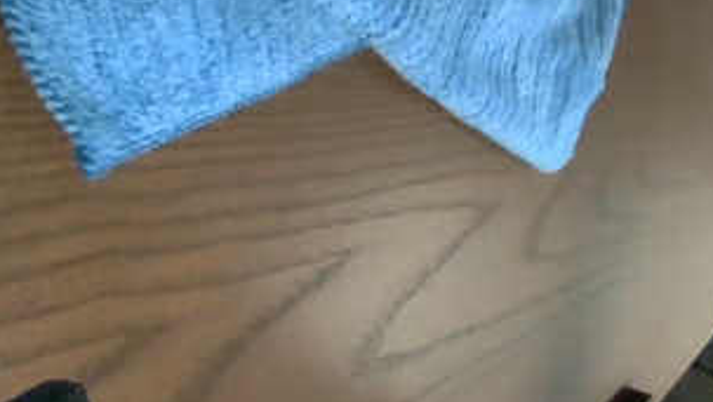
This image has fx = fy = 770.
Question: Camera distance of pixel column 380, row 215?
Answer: About 29.4 cm from the camera.

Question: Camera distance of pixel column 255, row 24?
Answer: About 22.4 cm from the camera.

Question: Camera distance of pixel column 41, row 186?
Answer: About 18.7 cm from the camera.

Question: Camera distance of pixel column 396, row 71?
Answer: About 28.3 cm from the camera.

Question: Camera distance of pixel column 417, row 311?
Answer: About 33.1 cm from the camera.

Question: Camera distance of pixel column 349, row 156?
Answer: About 27.2 cm from the camera.

